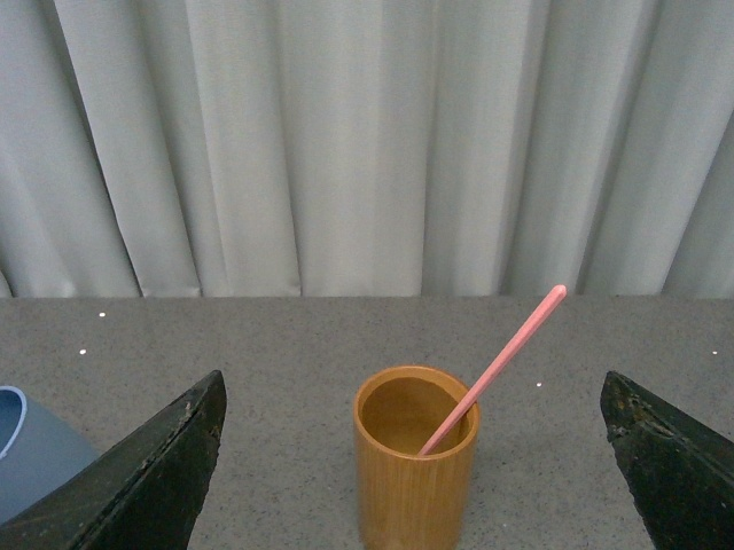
does the tool need to go right to center on the cup at x=411, y=495
(A) Yes
(B) No
=> A
Along the gripper's forward direction, how far do the fingertips have left to the cup at x=411, y=495?
(A) 6 cm
(B) 17 cm
(C) 10 cm
(D) 27 cm
=> C
In the wrist cam view, is the cup at x=411, y=495 up or down from where the gripper points, and by how much?
(A) down by 19 cm
(B) up by 19 cm
=> A
